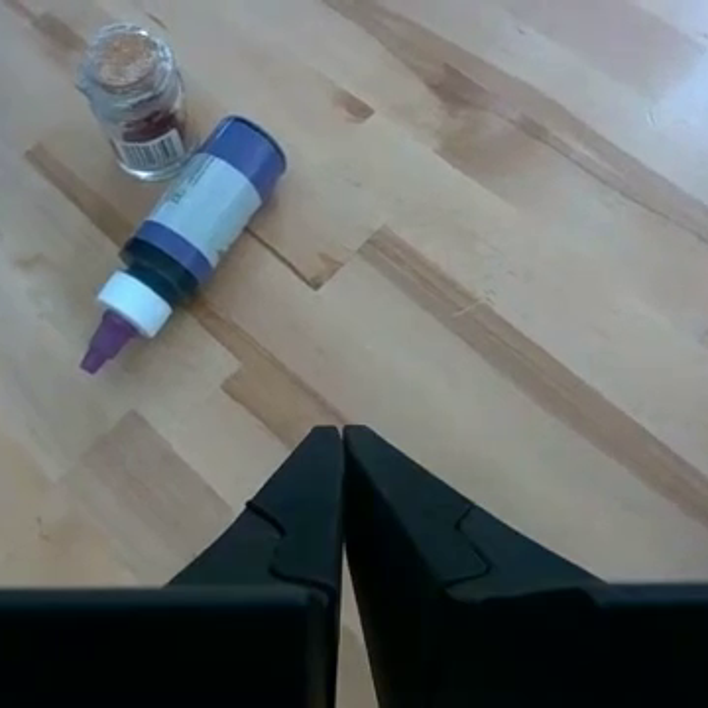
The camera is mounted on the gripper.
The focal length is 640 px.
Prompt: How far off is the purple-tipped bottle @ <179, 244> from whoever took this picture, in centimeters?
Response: I'd estimate 24.9 centimeters.

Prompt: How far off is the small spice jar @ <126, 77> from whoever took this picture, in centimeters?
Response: I'd estimate 24.7 centimeters.

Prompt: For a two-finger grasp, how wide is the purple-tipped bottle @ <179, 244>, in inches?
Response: 1.3 inches, roughly.

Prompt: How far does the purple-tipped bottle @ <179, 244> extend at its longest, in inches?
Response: Roughly 4.7 inches.

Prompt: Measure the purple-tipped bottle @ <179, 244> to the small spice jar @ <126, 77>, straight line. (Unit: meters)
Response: Somewhere around 0.068 meters.

